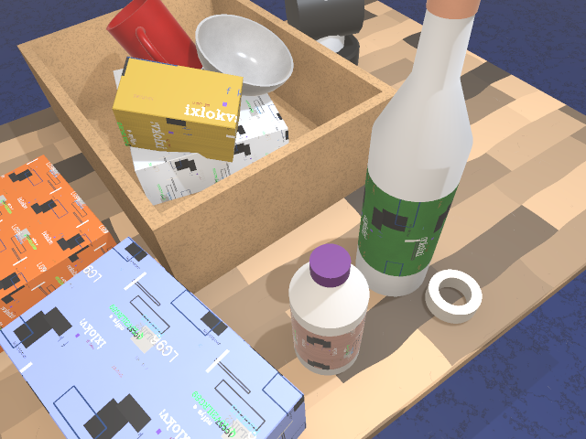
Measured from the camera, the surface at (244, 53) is 0.605 metres away.
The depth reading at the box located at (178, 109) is 0.457 metres.
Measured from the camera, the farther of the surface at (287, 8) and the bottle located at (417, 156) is the surface at (287, 8).
